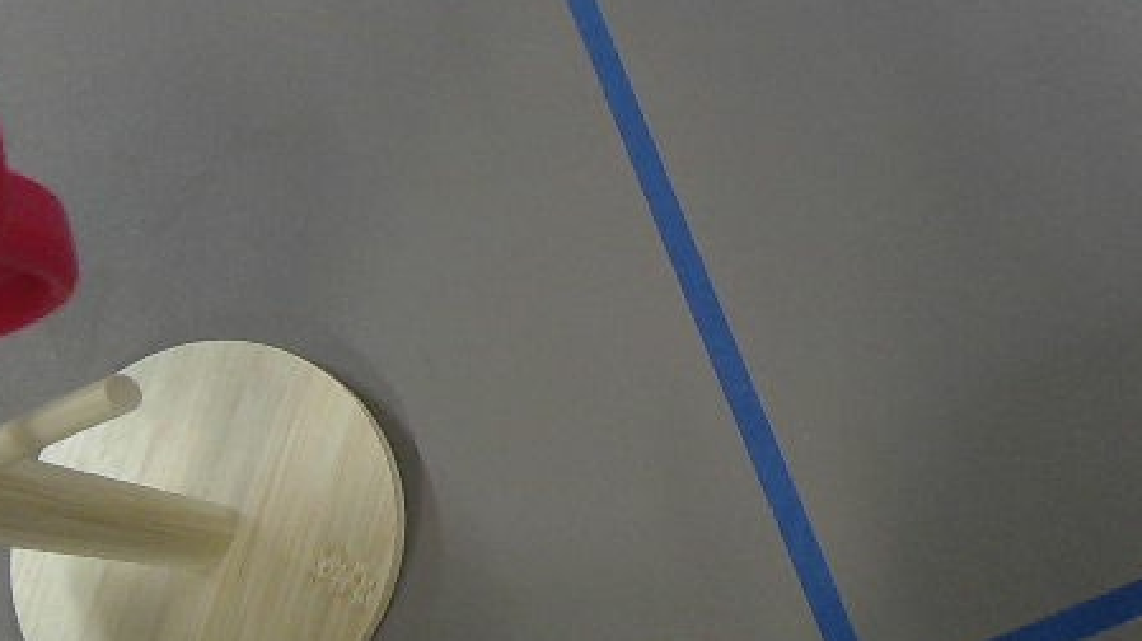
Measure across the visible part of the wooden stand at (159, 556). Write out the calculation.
Actual size ≈ 12.9 cm
Edges: (15, 601), (396, 482)
Apparent size = sqrt((396 - 15)^2 + (601 - 482)^2) = 399 px
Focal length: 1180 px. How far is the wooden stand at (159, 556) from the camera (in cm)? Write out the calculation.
Depth = focal length * actual size / apparent size = 1180 * 12.9 / 399 = 38.2 cm
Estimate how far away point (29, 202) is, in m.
0.158
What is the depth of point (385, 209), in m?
0.415
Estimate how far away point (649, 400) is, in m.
0.392
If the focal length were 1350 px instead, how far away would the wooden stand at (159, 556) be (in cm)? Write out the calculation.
Depth = focal length * actual size / apparent size = 1350 * 12.9 / 399 = 43.6 cm
